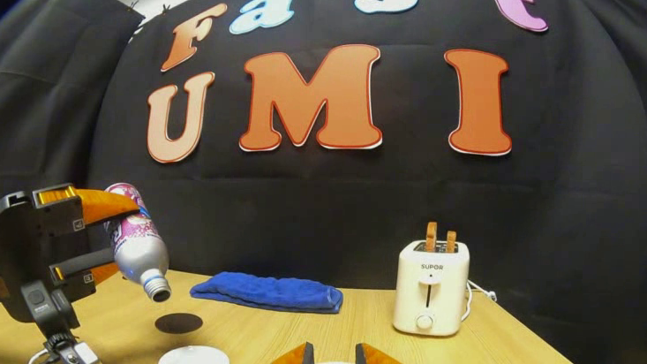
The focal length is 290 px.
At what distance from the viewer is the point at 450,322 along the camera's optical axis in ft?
1.255

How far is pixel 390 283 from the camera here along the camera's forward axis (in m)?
0.669

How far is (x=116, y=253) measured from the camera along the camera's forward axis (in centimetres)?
23.7

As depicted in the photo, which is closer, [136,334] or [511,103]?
[136,334]

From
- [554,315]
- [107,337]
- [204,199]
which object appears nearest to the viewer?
[107,337]

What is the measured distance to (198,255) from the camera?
0.775m

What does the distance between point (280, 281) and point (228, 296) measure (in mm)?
151

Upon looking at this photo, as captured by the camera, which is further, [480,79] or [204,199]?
[204,199]

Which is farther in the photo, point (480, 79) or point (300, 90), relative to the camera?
point (300, 90)

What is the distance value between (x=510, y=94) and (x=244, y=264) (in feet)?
2.869

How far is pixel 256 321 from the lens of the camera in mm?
483

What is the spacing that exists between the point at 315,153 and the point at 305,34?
425 millimetres

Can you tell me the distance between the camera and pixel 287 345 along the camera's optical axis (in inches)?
15.26

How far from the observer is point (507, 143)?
54.9cm

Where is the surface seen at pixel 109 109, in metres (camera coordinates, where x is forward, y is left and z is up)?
(0.986, 0.982, 0.427)

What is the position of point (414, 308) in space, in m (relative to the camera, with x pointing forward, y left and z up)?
(0.413, -0.155, -0.239)

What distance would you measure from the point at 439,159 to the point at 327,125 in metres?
0.284

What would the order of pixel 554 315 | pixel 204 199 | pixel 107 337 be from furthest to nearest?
pixel 204 199, pixel 554 315, pixel 107 337

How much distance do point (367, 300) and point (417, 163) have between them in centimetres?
38.7

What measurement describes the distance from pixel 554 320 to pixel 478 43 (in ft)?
2.775

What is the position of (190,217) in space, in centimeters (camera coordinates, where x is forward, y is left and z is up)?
(78.6, 40.8, -11.2)

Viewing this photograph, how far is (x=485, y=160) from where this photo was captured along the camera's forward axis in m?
0.572

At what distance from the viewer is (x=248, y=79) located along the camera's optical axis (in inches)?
30.31
